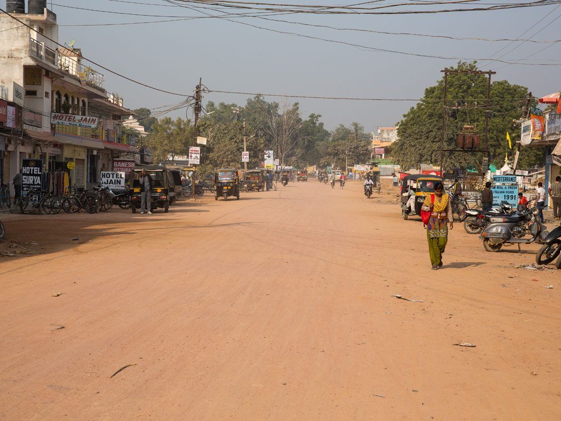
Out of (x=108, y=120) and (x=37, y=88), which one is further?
(x=108, y=120)

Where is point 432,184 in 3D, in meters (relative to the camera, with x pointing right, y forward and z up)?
(6.92, 27.07, 1.18)

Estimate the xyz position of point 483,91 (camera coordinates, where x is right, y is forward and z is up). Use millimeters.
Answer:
(21766, 64007, 12717)

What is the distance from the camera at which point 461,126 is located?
58.4 m

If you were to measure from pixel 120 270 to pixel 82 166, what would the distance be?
35.5 metres

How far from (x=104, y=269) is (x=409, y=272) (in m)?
5.78

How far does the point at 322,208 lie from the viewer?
32963 millimetres

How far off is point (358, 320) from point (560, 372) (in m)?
2.52

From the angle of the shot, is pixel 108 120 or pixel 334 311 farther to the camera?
pixel 108 120

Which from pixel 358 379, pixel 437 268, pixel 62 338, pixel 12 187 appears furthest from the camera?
pixel 12 187

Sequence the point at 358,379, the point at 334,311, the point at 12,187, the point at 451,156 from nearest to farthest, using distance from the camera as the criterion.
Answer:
the point at 358,379 → the point at 334,311 → the point at 12,187 → the point at 451,156

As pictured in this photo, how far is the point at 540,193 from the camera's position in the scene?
24061 millimetres

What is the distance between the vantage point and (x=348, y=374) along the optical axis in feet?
17.6

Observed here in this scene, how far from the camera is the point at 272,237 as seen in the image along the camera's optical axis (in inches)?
689

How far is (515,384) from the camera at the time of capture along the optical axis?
5.29 meters

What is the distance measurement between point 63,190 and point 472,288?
74.2 feet

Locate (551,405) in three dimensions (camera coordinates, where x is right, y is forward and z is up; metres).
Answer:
(2.18, 4.80, -1.57)

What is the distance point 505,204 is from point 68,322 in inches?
697

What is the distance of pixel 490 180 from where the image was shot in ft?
96.0

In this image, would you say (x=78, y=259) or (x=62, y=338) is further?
(x=78, y=259)

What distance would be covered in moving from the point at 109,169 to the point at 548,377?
48.4m

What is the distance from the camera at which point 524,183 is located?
49.4 metres

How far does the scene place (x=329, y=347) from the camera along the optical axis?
6.26 m
